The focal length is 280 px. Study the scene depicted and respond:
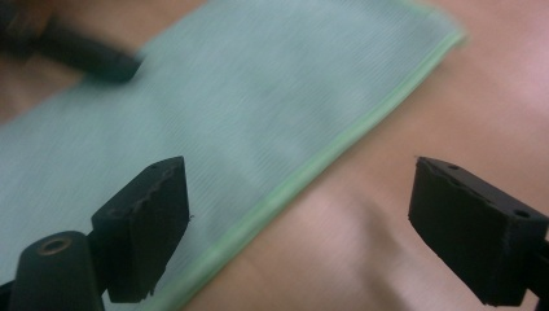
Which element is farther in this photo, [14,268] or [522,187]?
[522,187]

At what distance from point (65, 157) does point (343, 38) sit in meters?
0.162

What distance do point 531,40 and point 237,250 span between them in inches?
7.73

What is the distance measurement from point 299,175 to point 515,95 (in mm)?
120

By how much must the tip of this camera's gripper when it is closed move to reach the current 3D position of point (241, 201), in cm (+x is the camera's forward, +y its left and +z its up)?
(1.2, 2.3, -1.4)

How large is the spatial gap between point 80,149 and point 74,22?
0.323 ft

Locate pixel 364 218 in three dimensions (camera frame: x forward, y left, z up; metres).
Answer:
(0.119, -0.038, -0.027)

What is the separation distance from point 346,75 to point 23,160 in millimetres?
170

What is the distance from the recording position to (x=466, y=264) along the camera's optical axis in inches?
2.76

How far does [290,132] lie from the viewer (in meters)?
0.139

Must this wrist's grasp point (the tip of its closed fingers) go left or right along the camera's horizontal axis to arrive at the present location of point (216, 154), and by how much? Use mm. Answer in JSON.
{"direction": "left", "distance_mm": 36}

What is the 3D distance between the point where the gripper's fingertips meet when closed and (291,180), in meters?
0.016

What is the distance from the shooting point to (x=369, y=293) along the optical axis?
0.107 m

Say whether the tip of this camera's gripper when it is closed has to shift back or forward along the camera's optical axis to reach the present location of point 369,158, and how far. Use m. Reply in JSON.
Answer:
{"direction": "forward", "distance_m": 0.019}

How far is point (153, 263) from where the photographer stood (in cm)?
6.9

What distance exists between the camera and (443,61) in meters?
0.155

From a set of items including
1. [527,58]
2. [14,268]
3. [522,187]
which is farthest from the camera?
[527,58]

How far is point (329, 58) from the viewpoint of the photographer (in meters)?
0.158

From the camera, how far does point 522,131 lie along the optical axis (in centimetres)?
13.4

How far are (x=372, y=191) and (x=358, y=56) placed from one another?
3.12 inches

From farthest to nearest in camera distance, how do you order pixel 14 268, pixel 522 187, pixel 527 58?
pixel 527 58 > pixel 522 187 > pixel 14 268

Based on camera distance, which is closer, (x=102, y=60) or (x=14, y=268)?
(x=14, y=268)

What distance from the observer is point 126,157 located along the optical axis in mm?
136

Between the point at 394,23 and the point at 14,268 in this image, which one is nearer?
the point at 14,268

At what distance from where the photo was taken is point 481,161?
12.9 centimetres

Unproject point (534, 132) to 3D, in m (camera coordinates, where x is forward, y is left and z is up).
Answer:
(0.134, -0.124, 0.011)

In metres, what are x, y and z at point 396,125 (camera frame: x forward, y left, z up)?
(0.138, -0.060, 0.015)
